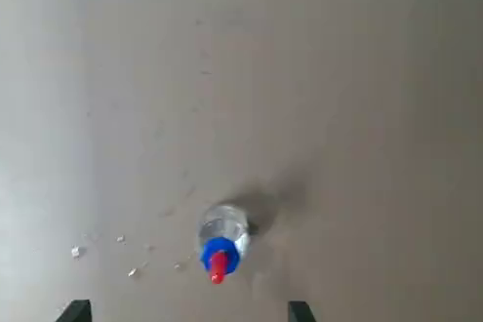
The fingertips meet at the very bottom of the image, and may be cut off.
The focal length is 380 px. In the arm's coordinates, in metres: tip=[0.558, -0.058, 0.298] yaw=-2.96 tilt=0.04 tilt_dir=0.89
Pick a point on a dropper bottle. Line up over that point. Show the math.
Dropper bottle: at (223, 232)
Spot straight below the gripper: (214, 187)
Error right in the picture: about 0.011 m
Error up in the picture: about -0.029 m
Picture right, in the arm's axes = (cos(yaw), sin(yaw)) = (cos(-2.96), sin(-2.96)) = (-0.984, -0.181)
Picture up, in the arm's axes = (-sin(yaw), cos(yaw)) = (0.181, -0.984)
Move = error right * picture right + error up * picture up = 0.011 * (-0.984, -0.181) + (-0.029) * (0.181, -0.984) = (-0.016, 0.027) m
New position = tip + move = (0.558, -0.058) + (-0.016, 0.027) = (0.542, -0.031) m
Length of the move = sqrt((-0.016)^2 + 0.027^2) = 0.031 m
Lined up already (within 0.02 m)? 0.031 >= 0.02, so no
